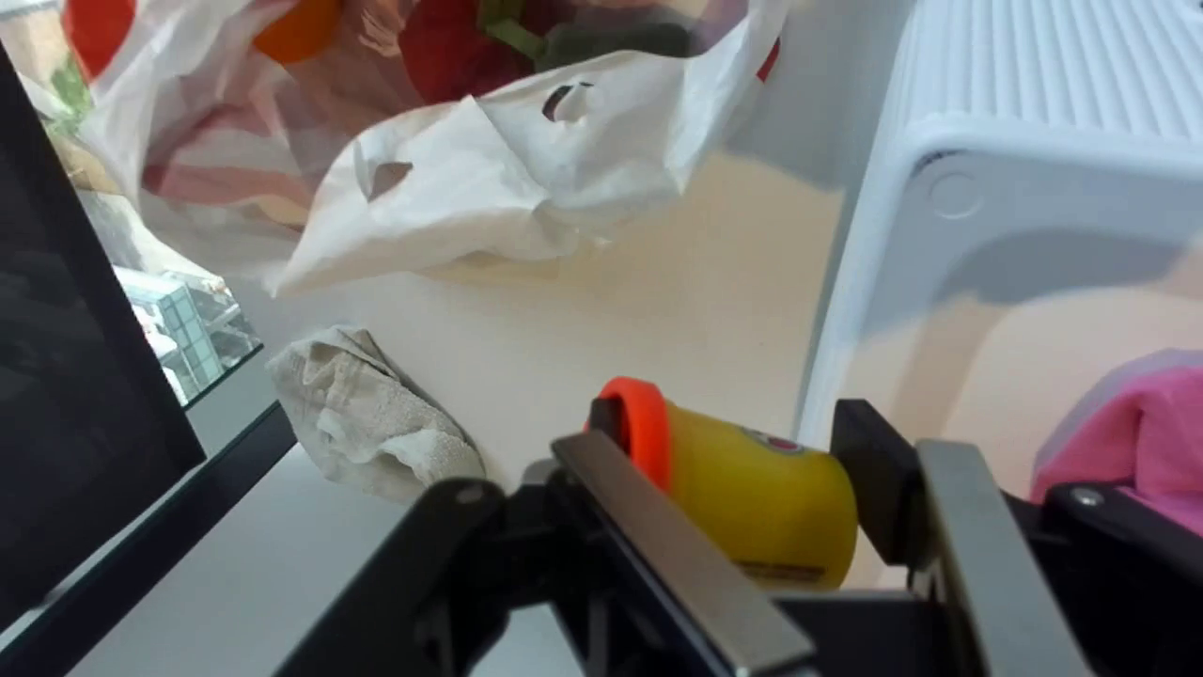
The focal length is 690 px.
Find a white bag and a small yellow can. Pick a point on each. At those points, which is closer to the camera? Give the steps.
White bag: at (402, 196), depth ≈ 25.7 cm
Small yellow can: at (757, 487), depth ≈ 14.1 cm
Depths: 14.1 < 25.7
Closer to the camera: small yellow can
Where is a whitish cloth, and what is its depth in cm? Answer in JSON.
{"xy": [386, 445], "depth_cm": 64.1}
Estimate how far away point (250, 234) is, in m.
0.291
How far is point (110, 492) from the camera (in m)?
1.282
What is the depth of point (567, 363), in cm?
54.0
